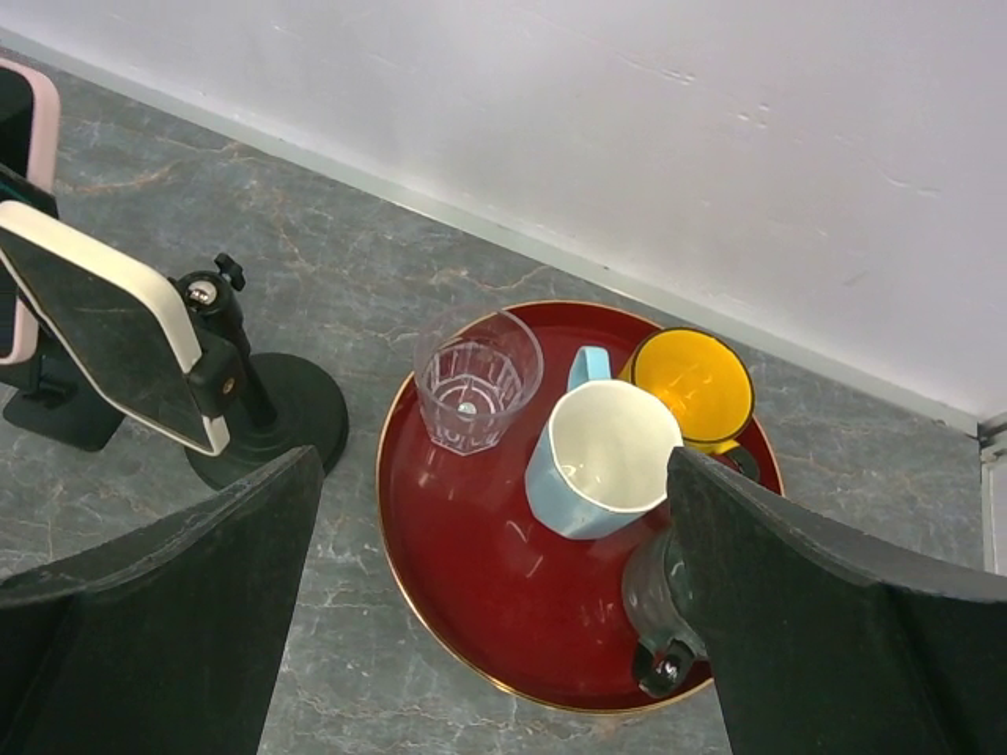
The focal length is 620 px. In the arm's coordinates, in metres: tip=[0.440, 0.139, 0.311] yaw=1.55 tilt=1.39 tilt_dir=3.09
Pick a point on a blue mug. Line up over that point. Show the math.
Blue mug: pixel (595, 475)
Where the gripper would land: (425, 625)
Offset right in the picture ~ 0.115 m
Offset up in the picture ~ 0.101 m
Picture right, in the arm's axes = (cos(yaw), sin(yaw)) = (cos(1.55), sin(1.55)) = (0.021, 1.000)
Picture up, in the arm's axes = (-sin(yaw), cos(yaw)) = (-1.000, 0.021)
Move = offset right * picture right + offset up * picture up = 0.115 * (0.021, 1.000) + 0.101 * (-1.000, 0.021) = (-0.099, 0.117) m
New position = tip + move = (0.440, 0.139) + (-0.099, 0.117) = (0.341, 0.256) m
Length of the move = sqrt((-0.099)**2 + 0.117**2) = 0.153 m
Lined up before the move (within 0.02 m)? 0.153 >= 0.02, so no
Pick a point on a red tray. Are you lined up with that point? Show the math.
Red tray: pixel (523, 601)
Where the gripper would land: (425, 625)
Offset right in the picture ~ 0.067 m
Offset up in the picture ~ 0.019 m
Picture right, in the arm's axes = (cos(yaw), sin(yaw)) = (cos(1.55), sin(1.55)) = (0.021, 1.000)
Picture up, in the arm's axes = (-sin(yaw), cos(yaw)) = (-1.000, 0.021)
Move = offset right * picture right + offset up * picture up = 0.067 * (0.021, 1.000) + 0.019 * (-1.000, 0.021) = (-0.018, 0.067) m
New position = tip + move = (0.440, 0.139) + (-0.018, 0.067) = (0.422, 0.206) m
Length of the move = sqrt((-0.018)**2 + 0.067**2) = 0.069 m
Lined up (within 0.02 m)? 0.069 >= 0.02, so no
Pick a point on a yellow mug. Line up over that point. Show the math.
Yellow mug: pixel (683, 365)
Where the gripper would land: (425, 625)
Offset right in the picture ~ 0.176 m
Offset up in the picture ~ 0.174 m
Picture right, in the arm's axes = (cos(yaw), sin(yaw)) = (cos(1.55), sin(1.55)) = (0.021, 1.000)
Picture up, in the arm's axes = (-sin(yaw), cos(yaw)) = (-1.000, 0.021)
Move = offset right * picture right + offset up * picture up = 0.176 * (0.021, 1.000) + 0.174 * (-1.000, 0.021) = (-0.170, 0.180) m
New position = tip + move = (0.440, 0.139) + (-0.170, 0.180) = (0.270, 0.319) m
Length of the move = sqrt((-0.170)**2 + 0.180**2) = 0.248 m
Lined up before the move (within 0.02 m)? 0.248 >= 0.02, so no
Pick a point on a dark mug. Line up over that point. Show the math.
Dark mug: pixel (655, 582)
Where the gripper would land: (425, 625)
Offset right in the picture ~ 0.134 m
Offset up in the picture ~ 0.020 m
Picture right, in the arm's axes = (cos(yaw), sin(yaw)) = (cos(1.55), sin(1.55)) = (0.021, 1.000)
Picture up, in the arm's axes = (-sin(yaw), cos(yaw)) = (-1.000, 0.021)
Move = offset right * picture right + offset up * picture up = 0.134 * (0.021, 1.000) + 0.020 * (-1.000, 0.021) = (-0.017, 0.134) m
New position = tip + move = (0.440, 0.139) + (-0.017, 0.134) = (0.423, 0.273) m
Length of the move = sqrt((-0.017)**2 + 0.134**2) = 0.135 m
Lined up before the move (within 0.02 m)? 0.135 >= 0.02, so no
